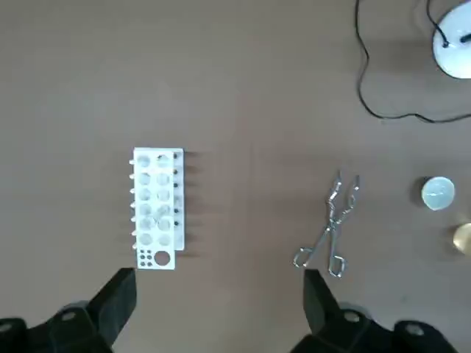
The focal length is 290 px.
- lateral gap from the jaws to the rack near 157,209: Left by 142 millimetres
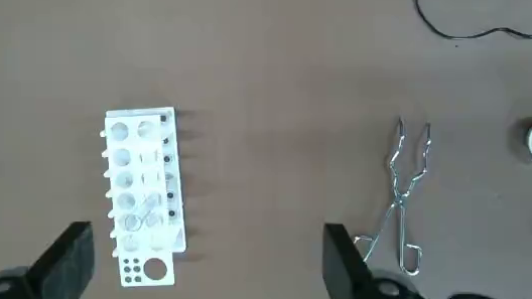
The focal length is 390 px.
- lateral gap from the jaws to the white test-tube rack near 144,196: Left by 107 millimetres
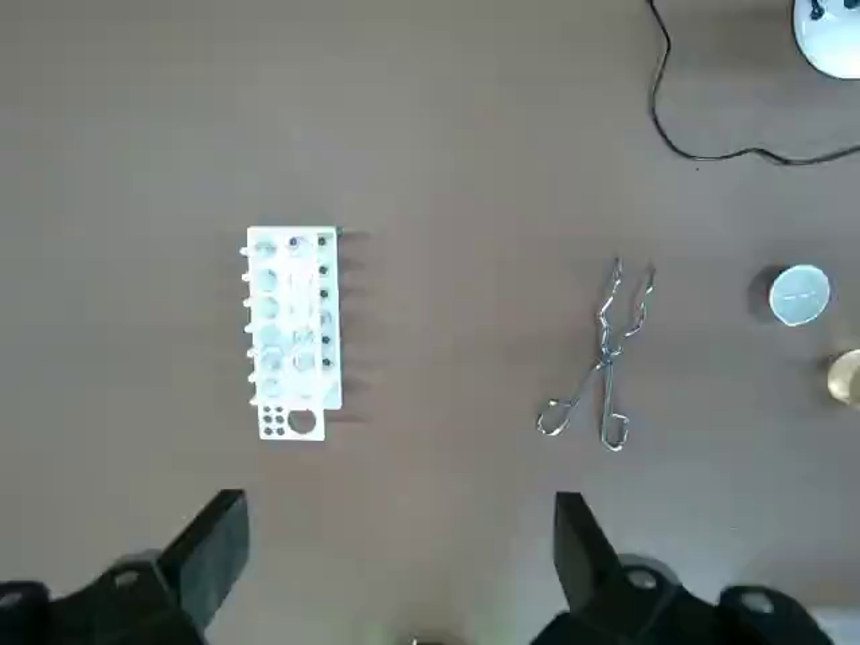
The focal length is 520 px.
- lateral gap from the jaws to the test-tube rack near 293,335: Left by 140 millimetres
